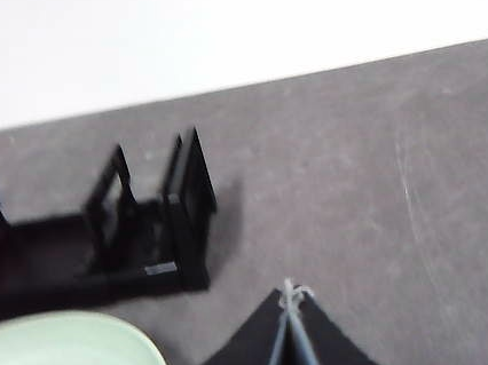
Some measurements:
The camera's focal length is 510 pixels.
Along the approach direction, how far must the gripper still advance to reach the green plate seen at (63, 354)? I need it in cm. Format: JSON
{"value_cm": 16.3}
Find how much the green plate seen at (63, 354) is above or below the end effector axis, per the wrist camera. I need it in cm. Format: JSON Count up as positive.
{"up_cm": -14.2}
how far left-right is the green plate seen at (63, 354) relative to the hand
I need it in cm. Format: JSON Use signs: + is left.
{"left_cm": 14.8}
